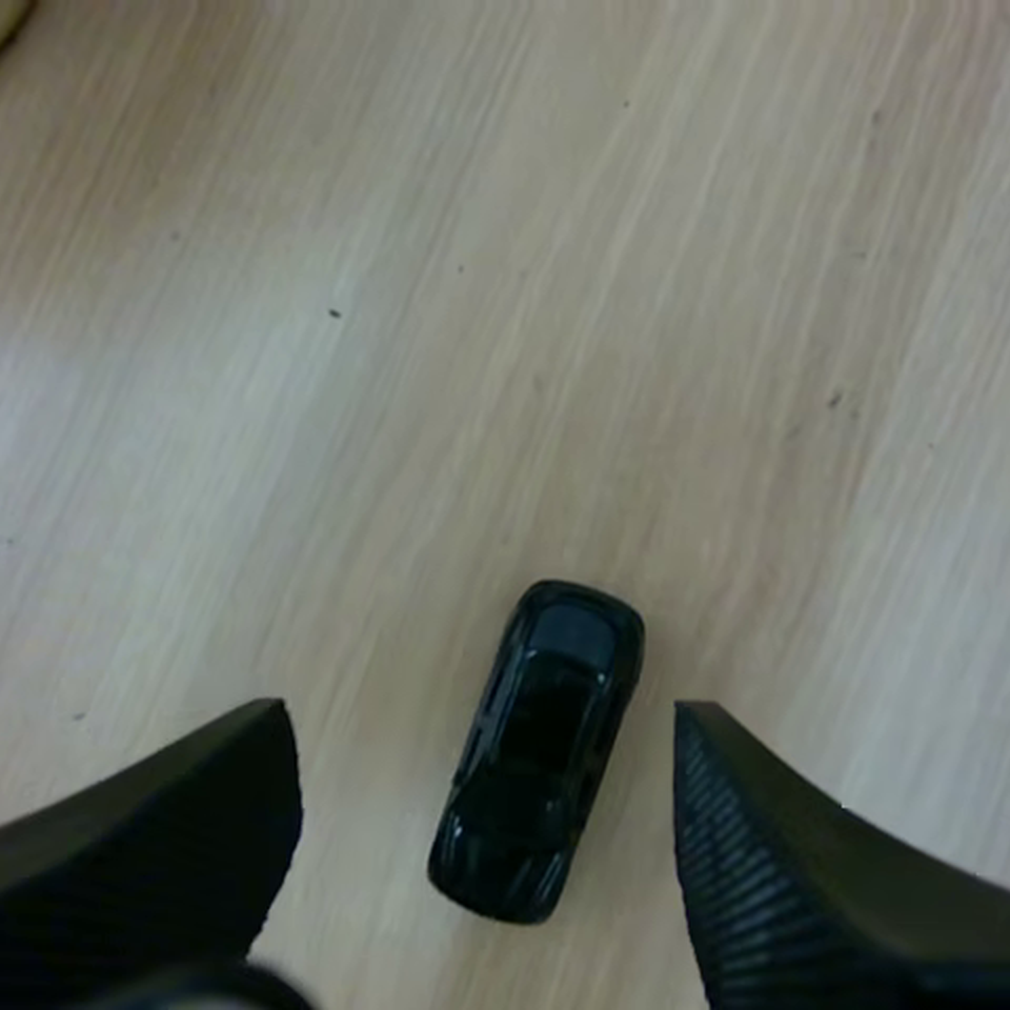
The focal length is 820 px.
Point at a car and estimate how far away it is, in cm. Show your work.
Pixel: (541, 750)
Edge pixels: (477, 913), (594, 591)
Apparent span = √((594 − 477)² + (913 − 591)²) = 343 px
Physical span ≈ 6.5 cm
Depth = focal length × physical span / apparent span = 820 × 6.5 / 343 = 15.5 cm
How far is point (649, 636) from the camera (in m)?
0.174
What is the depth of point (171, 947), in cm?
8.8
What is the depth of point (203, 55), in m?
0.190
